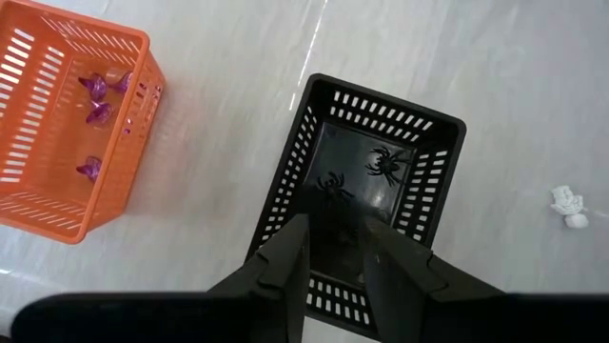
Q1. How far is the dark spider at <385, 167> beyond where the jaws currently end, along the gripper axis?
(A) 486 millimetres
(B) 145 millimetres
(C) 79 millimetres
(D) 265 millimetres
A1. B

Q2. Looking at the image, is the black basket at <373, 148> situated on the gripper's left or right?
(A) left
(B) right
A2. B

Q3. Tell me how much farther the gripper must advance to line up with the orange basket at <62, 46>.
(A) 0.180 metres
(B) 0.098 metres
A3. A

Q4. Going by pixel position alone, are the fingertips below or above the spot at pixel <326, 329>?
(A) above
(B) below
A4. A

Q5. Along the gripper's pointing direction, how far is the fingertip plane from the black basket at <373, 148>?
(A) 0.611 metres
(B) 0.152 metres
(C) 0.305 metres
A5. B

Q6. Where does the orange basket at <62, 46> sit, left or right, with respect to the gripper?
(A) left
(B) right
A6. A

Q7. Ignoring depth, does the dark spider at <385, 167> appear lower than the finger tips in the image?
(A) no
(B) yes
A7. A

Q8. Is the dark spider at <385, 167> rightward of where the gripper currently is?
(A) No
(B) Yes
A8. B

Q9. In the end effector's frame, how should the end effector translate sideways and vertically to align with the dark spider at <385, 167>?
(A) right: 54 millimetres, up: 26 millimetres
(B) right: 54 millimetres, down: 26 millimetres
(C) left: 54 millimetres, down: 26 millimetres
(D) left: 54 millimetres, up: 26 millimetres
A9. B

